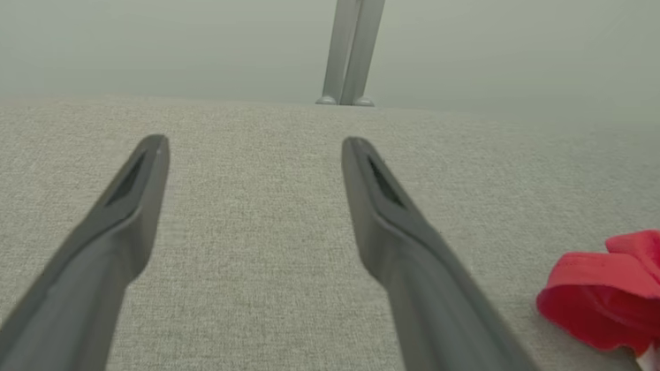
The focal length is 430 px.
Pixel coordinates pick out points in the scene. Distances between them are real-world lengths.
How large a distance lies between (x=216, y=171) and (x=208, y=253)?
3.23 inches

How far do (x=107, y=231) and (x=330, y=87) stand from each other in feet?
2.360

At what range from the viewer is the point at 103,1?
23.25 inches

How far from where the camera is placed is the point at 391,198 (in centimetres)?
9.2

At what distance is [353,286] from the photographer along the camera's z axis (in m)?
0.259

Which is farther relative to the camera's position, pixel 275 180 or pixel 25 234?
pixel 275 180

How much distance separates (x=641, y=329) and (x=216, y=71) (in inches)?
24.70

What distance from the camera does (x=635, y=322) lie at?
0.784 feet

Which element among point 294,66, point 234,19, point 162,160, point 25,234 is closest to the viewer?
point 162,160

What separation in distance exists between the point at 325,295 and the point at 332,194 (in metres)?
0.089

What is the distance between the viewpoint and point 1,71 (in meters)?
0.617

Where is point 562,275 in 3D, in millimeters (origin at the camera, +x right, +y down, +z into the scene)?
(112, 43, 243)

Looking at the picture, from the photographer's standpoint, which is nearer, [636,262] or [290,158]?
[636,262]

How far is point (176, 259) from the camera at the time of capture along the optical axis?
0.246 meters

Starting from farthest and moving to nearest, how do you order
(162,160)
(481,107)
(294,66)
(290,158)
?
(481,107), (294,66), (290,158), (162,160)

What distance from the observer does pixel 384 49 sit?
0.744m

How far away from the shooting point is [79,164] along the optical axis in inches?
11.82

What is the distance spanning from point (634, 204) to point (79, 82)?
73.8 centimetres

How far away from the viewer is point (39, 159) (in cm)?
30.0

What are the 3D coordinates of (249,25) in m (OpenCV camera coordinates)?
(-0.127, -0.260, 0.666)

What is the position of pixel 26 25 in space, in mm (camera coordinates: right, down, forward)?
(-481, -253, 584)

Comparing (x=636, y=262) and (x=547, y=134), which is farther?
(x=547, y=134)

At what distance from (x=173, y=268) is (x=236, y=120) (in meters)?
0.186
